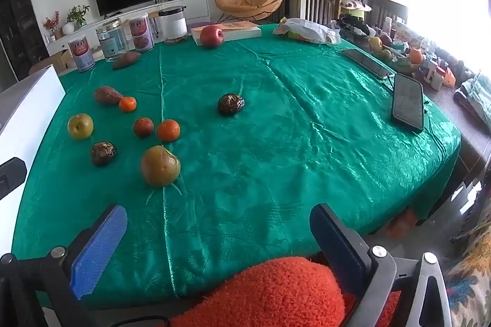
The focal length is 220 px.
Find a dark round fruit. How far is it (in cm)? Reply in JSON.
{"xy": [230, 103], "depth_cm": 33.8}
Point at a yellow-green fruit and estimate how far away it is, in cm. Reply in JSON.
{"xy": [160, 166], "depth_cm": 23.7}
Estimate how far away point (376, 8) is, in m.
2.001
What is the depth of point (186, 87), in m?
0.427
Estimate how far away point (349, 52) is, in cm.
49.7
